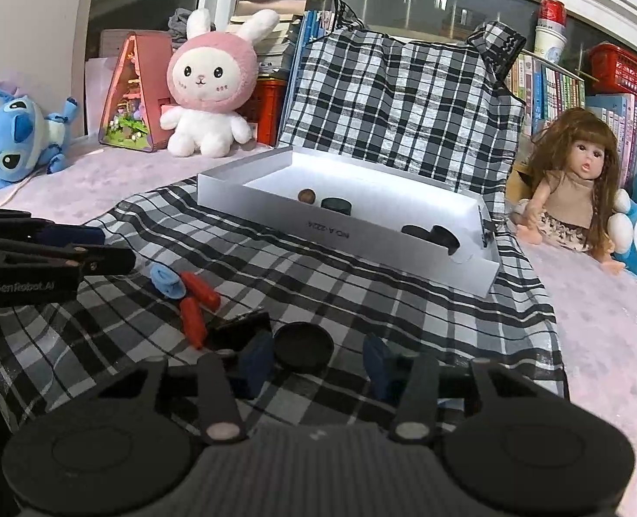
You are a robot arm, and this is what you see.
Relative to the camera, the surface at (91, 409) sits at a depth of 5 centimeters.
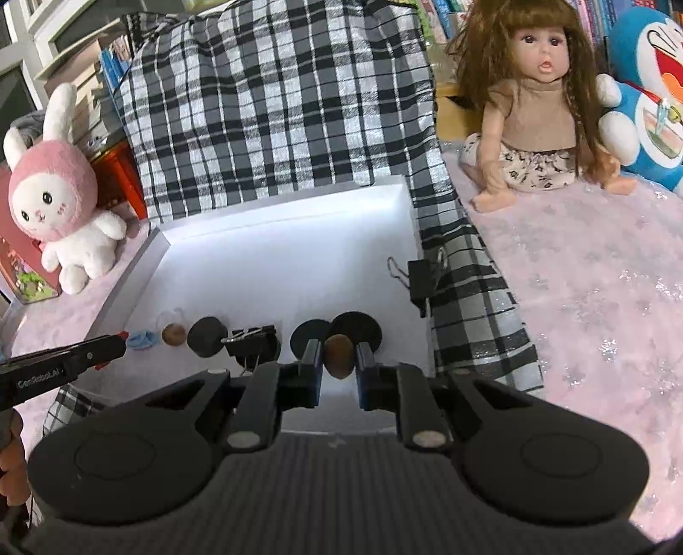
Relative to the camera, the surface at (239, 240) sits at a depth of 33 centimeters.
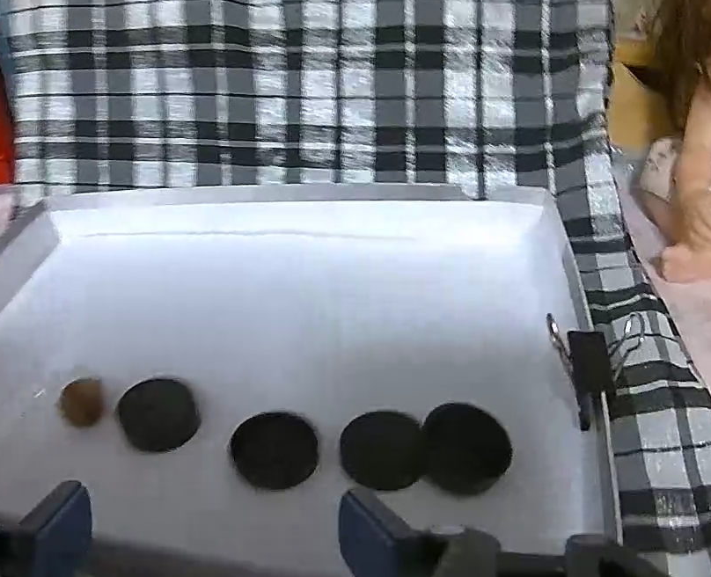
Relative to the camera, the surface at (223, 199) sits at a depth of 37 centimeters.
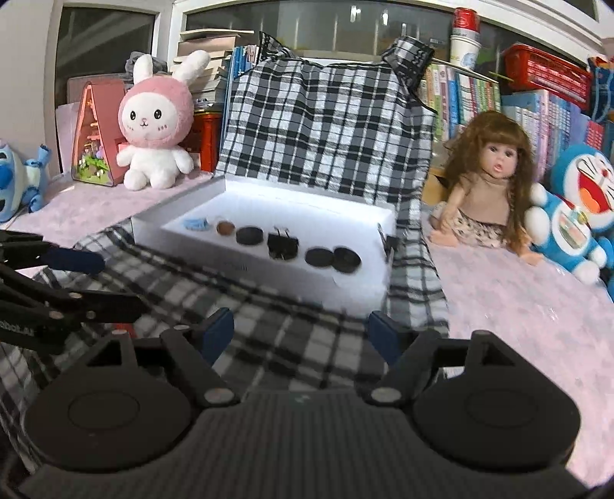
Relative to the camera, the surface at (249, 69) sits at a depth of 49 centimeters.
